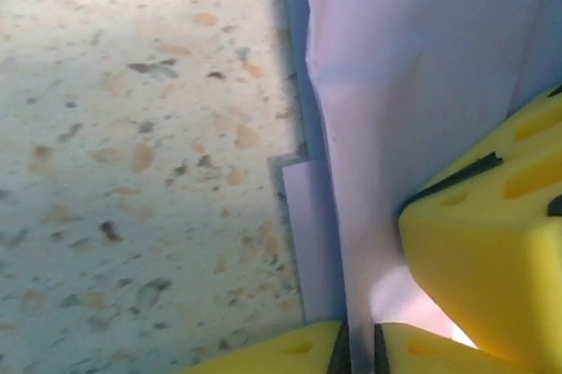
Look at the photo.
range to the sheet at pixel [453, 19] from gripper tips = 6.5 cm
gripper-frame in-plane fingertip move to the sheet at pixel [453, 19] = right: 1.7 cm, up: 5.6 cm
